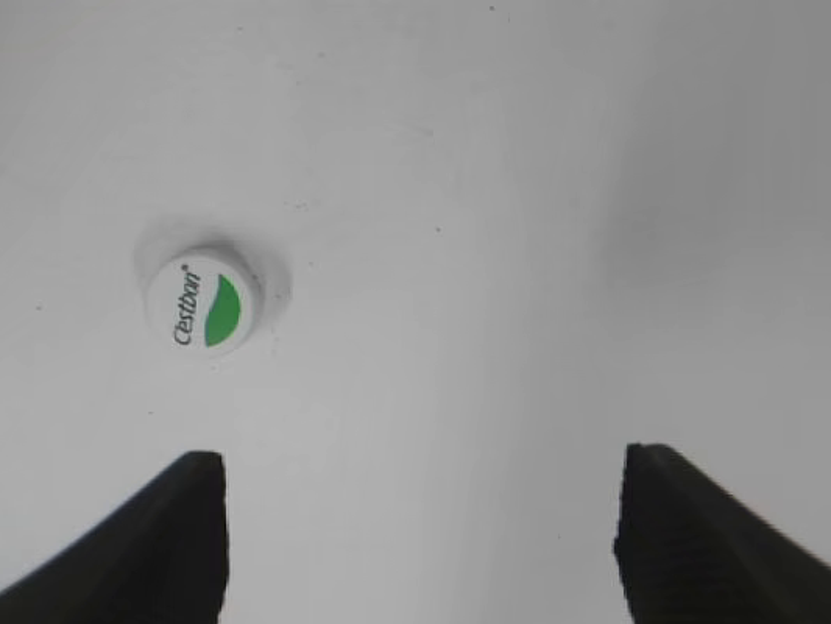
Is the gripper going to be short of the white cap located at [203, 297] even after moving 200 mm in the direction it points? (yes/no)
No.

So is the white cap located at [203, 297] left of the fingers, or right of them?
Left.

